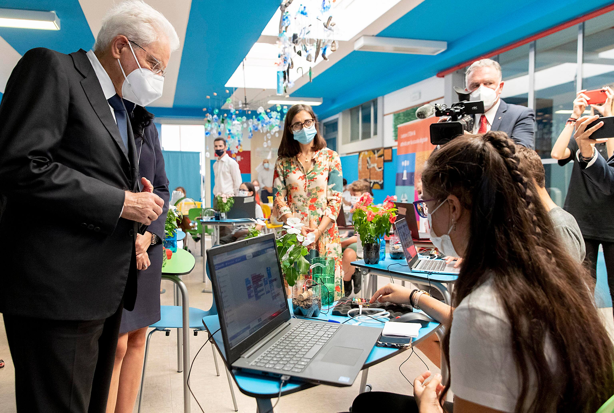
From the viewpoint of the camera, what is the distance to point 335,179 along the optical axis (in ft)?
8.91

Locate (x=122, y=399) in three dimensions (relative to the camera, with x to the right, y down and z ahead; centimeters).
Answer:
(-78, 82, 178)

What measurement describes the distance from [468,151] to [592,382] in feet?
1.65

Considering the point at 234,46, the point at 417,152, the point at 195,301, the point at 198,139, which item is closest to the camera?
the point at 195,301

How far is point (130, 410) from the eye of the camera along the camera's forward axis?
180 cm

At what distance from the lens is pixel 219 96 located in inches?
422

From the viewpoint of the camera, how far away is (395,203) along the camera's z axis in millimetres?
3525

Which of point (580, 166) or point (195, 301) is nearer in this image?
point (580, 166)

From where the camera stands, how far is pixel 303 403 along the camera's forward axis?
7.87 feet

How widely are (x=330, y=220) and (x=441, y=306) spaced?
1.28 meters

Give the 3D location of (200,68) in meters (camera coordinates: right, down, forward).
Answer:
(-2.06, -2.68, 8.10)

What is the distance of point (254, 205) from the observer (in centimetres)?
605

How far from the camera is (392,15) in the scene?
5.70 m

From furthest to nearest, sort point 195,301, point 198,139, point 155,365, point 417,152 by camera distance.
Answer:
point 198,139 → point 417,152 → point 195,301 → point 155,365

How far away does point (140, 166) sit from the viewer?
5.57 ft

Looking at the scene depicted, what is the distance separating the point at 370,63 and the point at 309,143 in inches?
233

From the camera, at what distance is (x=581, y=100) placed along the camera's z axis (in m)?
2.64

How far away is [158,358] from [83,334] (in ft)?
7.37

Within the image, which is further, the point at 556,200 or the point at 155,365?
the point at 556,200

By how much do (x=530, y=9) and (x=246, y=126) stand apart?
646 centimetres

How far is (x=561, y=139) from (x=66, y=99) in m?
2.79

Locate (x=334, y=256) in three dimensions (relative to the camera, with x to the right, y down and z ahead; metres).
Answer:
(0.18, 0.32, 2.67)

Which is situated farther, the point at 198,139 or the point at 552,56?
the point at 198,139
